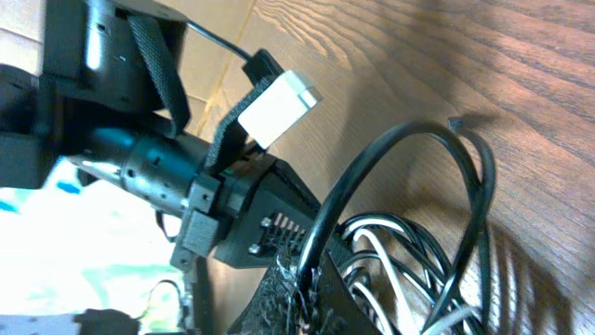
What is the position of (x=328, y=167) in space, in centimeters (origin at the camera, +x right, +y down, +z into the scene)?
(3.3, 0.1, 29.1)

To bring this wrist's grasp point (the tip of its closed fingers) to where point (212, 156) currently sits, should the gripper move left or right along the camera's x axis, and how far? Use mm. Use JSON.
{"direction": "left", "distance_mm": 48}

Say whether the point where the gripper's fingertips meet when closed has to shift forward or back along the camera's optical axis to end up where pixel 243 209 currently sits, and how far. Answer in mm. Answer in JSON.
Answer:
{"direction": "forward", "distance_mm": 80}

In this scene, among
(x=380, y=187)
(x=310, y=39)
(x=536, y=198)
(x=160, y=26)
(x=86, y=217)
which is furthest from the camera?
(x=86, y=217)

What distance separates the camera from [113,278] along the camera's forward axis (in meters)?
1.023

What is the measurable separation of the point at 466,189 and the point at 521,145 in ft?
0.115

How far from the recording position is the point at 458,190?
0.578 feet

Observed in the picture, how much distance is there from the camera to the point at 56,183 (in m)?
0.810

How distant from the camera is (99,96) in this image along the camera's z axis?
17.6 cm

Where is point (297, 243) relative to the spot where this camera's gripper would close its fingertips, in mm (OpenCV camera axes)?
(2, 16, 103)

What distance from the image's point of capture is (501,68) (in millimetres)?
173

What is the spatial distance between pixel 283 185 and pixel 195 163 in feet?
0.190

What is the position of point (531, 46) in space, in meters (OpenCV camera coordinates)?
(0.128, -0.065, 0.162)

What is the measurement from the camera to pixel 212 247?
17.1 centimetres

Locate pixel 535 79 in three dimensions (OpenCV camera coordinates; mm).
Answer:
(126, -45, 156)

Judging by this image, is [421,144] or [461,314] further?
[421,144]

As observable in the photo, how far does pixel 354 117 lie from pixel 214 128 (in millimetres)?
496

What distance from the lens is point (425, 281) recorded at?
0.561 ft

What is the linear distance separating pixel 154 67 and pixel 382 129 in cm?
16.8

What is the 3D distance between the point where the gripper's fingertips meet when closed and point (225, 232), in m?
0.094

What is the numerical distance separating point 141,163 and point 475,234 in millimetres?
195

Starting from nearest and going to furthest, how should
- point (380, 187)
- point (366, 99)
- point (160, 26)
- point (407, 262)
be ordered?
point (160, 26)
point (407, 262)
point (380, 187)
point (366, 99)

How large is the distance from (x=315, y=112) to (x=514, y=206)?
8.72 inches

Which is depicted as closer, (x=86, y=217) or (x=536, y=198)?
(x=536, y=198)

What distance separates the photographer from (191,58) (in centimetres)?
72.8

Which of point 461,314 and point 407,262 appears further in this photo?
point 407,262

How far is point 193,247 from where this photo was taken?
168 mm
